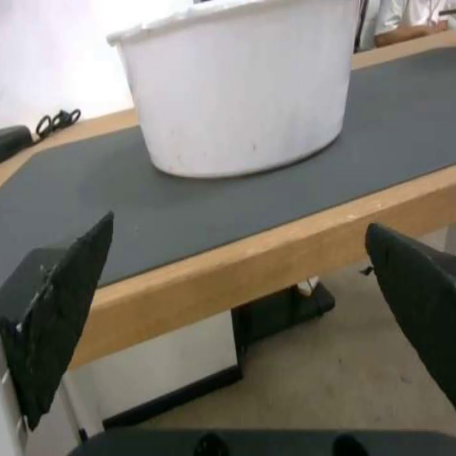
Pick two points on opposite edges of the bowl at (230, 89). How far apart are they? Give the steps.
Actual size ~ 18.9 cm
Edges: (130, 89), (348, 89)
Size in the image = 348 - 130 = 218 px
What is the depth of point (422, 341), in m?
0.091
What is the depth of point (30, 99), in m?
0.707
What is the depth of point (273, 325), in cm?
121.8
